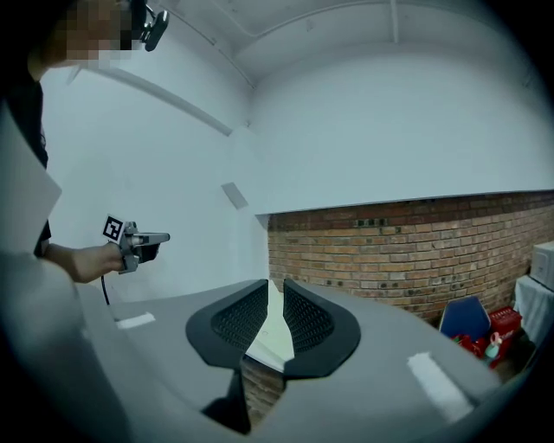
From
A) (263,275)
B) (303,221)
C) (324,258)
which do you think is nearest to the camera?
(324,258)

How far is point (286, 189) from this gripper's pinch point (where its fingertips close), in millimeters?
826

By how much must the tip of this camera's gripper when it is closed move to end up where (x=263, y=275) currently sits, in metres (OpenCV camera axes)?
(-0.117, 0.443, 0.950)

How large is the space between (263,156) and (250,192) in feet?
1.06

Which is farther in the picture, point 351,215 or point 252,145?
point 252,145

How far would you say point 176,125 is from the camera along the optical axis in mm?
637

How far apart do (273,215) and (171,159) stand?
85.6cm

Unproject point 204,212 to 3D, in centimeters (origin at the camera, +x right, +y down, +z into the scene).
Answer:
(-50.6, -3.5, 83.3)

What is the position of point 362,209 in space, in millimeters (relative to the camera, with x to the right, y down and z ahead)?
(545, -50, 765)

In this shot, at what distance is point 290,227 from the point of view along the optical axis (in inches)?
40.35

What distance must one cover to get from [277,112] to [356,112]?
65.8cm

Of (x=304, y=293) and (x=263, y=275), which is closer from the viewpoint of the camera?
(x=304, y=293)

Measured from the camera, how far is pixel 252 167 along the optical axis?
102.9 cm

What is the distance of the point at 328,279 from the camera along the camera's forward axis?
2.744 ft

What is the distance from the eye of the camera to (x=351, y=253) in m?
0.78

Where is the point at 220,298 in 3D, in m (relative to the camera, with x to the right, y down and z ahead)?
(-0.036, 0.050, 0.070)

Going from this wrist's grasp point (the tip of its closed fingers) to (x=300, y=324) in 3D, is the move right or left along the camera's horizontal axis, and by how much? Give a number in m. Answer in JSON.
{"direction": "right", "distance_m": 0.023}

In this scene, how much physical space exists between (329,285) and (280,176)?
0.85m

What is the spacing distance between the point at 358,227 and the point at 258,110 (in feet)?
4.61

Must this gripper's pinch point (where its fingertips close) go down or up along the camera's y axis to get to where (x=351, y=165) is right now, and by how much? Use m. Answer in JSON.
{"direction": "up", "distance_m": 0.355}

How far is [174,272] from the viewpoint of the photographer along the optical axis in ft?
2.05

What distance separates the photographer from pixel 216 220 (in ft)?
2.98

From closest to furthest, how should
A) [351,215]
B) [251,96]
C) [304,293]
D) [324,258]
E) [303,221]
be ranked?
[304,293], [351,215], [324,258], [303,221], [251,96]

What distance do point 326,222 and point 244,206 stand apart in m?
0.63

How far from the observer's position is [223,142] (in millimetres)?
972

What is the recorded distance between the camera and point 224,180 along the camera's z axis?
939 millimetres

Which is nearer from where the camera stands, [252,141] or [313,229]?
[313,229]
